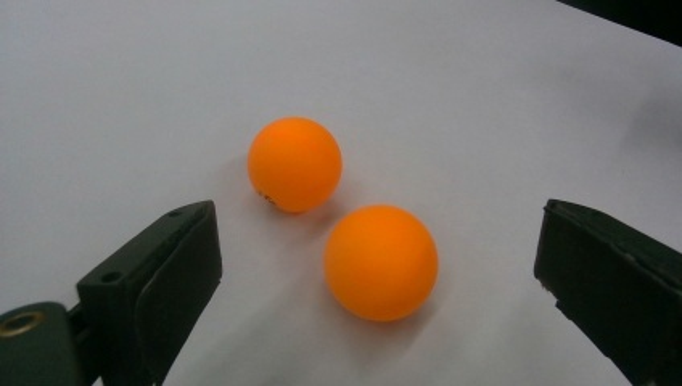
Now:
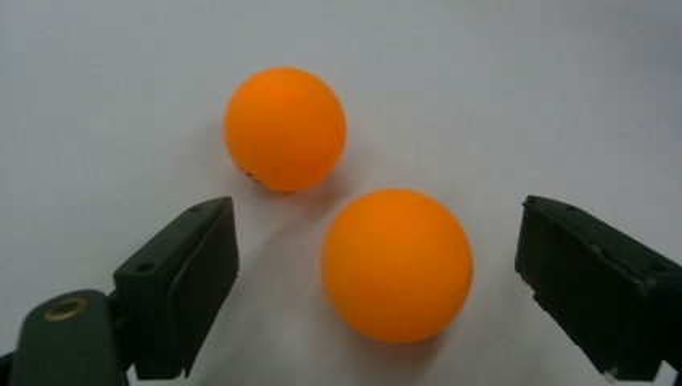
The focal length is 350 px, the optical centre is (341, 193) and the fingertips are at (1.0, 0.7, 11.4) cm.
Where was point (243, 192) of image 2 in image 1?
[260, 211]
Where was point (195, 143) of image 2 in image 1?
[220, 174]
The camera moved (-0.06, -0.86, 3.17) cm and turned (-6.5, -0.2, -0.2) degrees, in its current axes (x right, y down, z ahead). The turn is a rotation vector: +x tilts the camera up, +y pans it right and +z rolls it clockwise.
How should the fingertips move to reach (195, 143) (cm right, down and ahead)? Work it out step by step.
Same point in image 1: (220, 174)
Lens distortion: small
Without the rotation = (220, 174) rotated by (6.5, 0.2, 0.2) degrees = (220, 133)
Parallax in x = 220 − 195 = 25 px
Pixels from centre = 220 − 341 = -121 px
Depth = (focal length × move right − pixels from centre × move ahead) ÷ parallax = (350 × (-0.06) − (-121) × 3.17) ÷ 25 = (-21 − (-383.57)) ÷ 25 = 362.57 ÷ 25 = 14.5 cm
Right of the camera = (x − centre x) × depth ÷ focal length = (195 − 341) × 14.5 ÷ 350 = -6.0 cm
Down from the camera = (y − centre y) × depth ÷ focal length = (143 − 193) × 14.5 ÷ 350 = -2.1 cm
From the fingertips = (right, down, depth) − fingertips = (-6.0, -2.1, 14.5) − (1.0, 0.7, 11.4) = (-7.0, -2.8, 3.1) cm
If I closed now, would that point be between the fingertips? no
